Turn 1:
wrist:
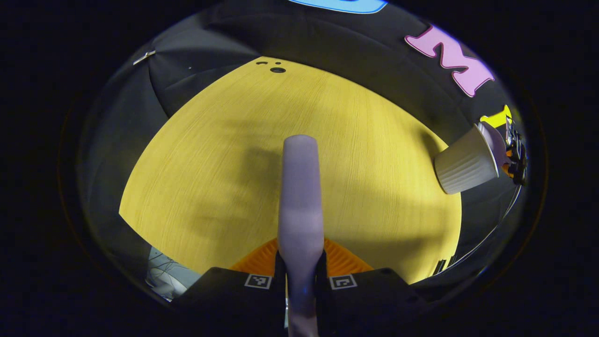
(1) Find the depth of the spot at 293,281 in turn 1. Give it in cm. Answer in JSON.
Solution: {"answer_cm": 9.0}
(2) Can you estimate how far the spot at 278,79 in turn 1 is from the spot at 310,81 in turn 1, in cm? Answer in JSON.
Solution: {"answer_cm": 10.4}
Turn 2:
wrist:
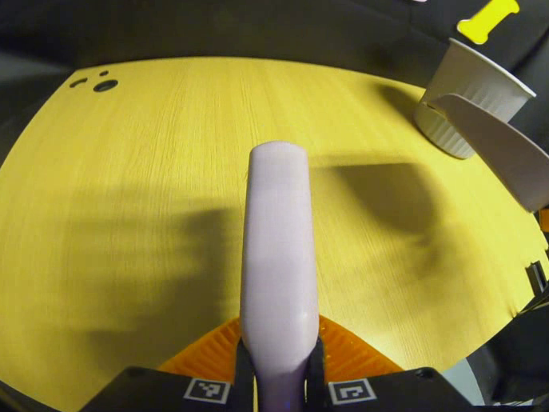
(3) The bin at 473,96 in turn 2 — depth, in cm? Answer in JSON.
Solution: {"answer_cm": 32.9}
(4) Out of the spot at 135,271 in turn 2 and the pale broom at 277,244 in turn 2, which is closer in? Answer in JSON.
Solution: {"answer": "pale broom at 277,244 in turn 2"}
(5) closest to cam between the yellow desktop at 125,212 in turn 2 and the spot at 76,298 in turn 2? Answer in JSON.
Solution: {"answer": "spot at 76,298 in turn 2"}
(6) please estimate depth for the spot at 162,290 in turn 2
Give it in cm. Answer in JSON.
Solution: {"answer_cm": 21.7}
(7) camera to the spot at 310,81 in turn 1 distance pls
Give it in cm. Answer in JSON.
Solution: {"answer_cm": 39.5}
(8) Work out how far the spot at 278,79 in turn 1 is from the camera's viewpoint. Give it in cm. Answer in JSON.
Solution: {"answer_cm": 36.8}
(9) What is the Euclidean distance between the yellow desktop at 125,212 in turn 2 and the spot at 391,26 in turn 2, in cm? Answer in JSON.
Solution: {"answer_cm": 70.0}
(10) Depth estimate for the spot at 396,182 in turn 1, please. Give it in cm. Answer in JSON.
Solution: {"answer_cm": 30.8}
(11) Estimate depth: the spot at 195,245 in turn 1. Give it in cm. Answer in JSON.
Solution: {"answer_cm": 17.3}
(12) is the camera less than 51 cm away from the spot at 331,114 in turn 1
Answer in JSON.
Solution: {"answer": true}
